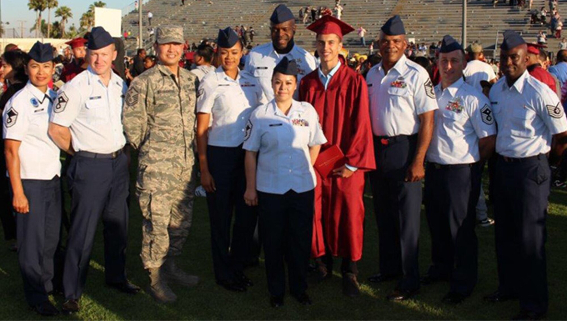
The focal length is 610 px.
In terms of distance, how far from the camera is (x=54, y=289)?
5.06 meters

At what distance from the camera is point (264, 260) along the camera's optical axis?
19.6ft

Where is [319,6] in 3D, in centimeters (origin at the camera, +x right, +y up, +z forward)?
(247, 1059, 4231)

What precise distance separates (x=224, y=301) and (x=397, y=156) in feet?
6.07

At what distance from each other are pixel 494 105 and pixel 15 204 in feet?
12.1

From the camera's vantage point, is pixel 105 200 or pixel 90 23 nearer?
pixel 105 200

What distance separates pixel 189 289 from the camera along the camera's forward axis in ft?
17.4

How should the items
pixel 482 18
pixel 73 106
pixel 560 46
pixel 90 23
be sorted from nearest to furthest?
pixel 73 106 → pixel 560 46 → pixel 482 18 → pixel 90 23

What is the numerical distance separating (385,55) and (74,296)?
10.4ft

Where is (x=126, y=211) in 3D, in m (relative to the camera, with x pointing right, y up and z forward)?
(-1.31, -0.43, 5.10)

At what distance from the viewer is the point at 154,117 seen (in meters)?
4.80

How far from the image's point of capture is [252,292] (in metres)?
5.27

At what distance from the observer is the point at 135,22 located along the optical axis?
46969mm

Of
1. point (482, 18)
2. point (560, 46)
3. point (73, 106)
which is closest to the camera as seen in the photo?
point (73, 106)

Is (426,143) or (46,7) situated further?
(46,7)

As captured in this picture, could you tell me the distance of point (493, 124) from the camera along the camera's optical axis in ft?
15.7

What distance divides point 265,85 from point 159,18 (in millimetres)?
44144

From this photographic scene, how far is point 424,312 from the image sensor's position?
4785mm

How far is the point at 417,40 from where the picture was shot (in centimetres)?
3516

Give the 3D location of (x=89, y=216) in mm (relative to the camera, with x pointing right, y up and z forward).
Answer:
(-1502, -430, 4738)

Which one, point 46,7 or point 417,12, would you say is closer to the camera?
point 417,12

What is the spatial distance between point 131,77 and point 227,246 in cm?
838

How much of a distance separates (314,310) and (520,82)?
7.67 feet
